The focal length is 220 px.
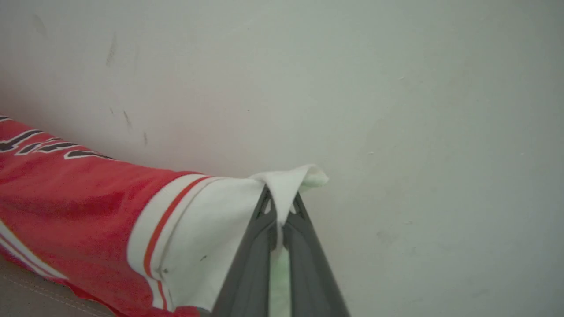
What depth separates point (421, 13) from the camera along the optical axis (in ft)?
0.436

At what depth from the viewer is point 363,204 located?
0.208 meters

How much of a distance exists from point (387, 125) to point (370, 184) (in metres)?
0.057

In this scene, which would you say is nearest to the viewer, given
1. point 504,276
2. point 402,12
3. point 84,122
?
point 402,12

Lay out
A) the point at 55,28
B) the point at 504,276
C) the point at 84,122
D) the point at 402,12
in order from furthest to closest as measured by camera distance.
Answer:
the point at 504,276 → the point at 84,122 → the point at 55,28 → the point at 402,12

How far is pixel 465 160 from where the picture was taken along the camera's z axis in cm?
17.7

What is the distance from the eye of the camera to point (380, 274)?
25.8cm

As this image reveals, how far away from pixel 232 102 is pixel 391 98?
11.9cm

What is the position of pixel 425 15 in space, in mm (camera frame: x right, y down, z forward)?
(92, -90, 133)

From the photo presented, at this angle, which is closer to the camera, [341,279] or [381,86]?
[381,86]

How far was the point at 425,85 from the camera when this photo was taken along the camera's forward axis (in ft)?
0.500

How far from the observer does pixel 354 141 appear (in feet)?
0.582

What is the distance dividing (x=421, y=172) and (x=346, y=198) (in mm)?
67

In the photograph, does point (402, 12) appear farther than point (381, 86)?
No

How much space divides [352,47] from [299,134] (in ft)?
0.238

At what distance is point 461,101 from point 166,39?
217 millimetres

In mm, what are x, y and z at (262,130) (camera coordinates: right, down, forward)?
(-14, -22, 180)

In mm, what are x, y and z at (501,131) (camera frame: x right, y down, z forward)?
(173, -20, 163)

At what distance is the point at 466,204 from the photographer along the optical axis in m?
0.198

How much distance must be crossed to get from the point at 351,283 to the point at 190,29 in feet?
1.037

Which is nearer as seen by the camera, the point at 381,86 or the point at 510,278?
the point at 381,86

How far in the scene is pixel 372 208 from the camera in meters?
0.209

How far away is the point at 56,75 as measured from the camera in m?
0.173
